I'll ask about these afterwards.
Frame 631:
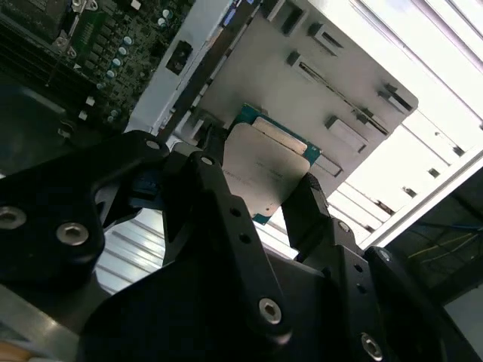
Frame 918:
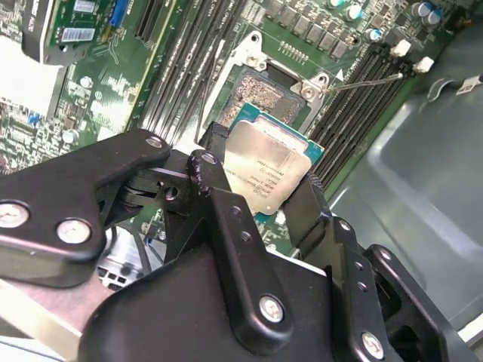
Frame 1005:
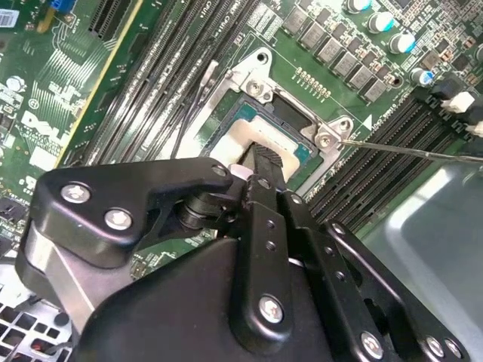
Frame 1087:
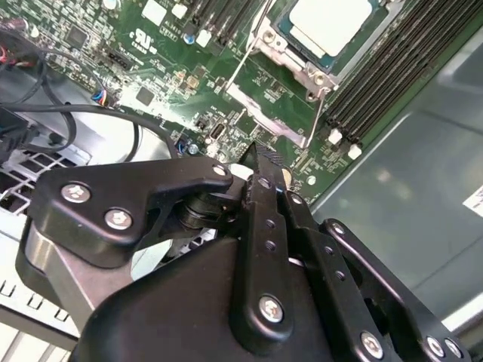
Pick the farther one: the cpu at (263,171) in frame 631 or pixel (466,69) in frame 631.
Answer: pixel (466,69) in frame 631
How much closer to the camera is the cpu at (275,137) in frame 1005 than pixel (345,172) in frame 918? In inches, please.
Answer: 3.5
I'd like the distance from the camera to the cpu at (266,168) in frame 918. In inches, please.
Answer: 5.8
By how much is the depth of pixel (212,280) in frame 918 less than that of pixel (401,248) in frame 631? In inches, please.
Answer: 54.1
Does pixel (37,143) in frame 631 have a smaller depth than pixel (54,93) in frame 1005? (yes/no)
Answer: No.
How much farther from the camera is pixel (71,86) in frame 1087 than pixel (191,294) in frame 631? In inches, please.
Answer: 6.5
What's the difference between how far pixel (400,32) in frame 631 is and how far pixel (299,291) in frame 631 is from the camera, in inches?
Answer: 9.6
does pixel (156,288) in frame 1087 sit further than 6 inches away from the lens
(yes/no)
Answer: No.
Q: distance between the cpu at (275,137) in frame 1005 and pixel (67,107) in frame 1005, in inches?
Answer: 4.4
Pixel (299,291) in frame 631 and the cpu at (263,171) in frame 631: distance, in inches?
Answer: 2.9
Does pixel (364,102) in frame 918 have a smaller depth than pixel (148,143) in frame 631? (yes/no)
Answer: No.
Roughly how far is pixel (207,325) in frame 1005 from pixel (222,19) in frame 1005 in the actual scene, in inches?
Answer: 5.1
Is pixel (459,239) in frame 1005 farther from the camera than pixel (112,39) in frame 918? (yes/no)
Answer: No.
